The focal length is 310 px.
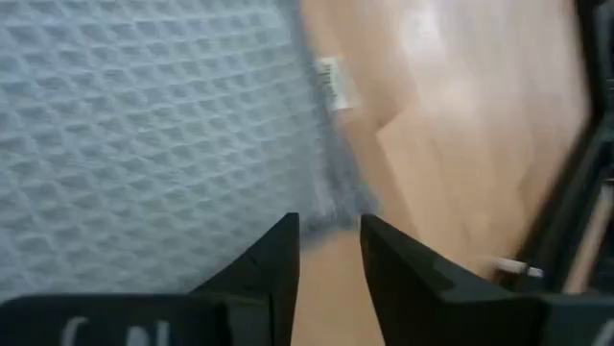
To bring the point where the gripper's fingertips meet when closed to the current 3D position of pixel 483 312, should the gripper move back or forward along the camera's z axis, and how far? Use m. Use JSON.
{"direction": "back", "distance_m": 0.064}

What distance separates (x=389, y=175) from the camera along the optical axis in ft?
0.59

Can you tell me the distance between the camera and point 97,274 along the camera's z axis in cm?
9.1

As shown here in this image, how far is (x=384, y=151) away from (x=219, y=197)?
0.10 m

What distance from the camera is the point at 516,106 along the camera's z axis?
282mm

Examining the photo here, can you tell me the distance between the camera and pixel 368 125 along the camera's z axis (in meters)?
0.17

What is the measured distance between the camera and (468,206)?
0.764 ft

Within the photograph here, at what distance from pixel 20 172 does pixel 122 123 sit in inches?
1.09

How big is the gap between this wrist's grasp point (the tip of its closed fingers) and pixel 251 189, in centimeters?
3.5

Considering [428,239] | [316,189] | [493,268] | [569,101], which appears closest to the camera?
[316,189]

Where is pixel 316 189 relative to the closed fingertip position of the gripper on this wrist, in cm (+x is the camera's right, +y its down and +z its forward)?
(-0.7, -1.1, 2.8)

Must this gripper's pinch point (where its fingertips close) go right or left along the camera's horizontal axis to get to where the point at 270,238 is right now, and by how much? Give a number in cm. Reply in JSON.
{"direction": "left", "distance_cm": 2.0}

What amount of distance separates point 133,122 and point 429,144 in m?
0.17

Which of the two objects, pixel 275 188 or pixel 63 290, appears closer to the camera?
pixel 63 290

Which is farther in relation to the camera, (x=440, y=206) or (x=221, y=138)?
(x=440, y=206)

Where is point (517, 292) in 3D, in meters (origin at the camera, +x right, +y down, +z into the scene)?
(0.165, 0.095, 0.243)

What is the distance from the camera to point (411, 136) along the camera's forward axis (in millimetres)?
192

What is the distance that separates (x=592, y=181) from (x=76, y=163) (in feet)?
1.67

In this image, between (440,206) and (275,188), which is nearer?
(275,188)

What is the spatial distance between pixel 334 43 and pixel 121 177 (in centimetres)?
11.4

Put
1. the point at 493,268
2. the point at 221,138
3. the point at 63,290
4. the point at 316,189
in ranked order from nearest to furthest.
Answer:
the point at 63,290 < the point at 221,138 < the point at 316,189 < the point at 493,268

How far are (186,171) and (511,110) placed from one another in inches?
11.31

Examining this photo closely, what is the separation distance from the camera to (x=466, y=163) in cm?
23.1

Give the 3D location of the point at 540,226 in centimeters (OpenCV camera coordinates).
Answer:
(22.9, 5.3, 30.4)

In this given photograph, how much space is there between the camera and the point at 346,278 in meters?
0.16

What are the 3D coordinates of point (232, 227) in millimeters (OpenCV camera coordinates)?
(-28, 20, 115)

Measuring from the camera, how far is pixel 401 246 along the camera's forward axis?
0.258 feet
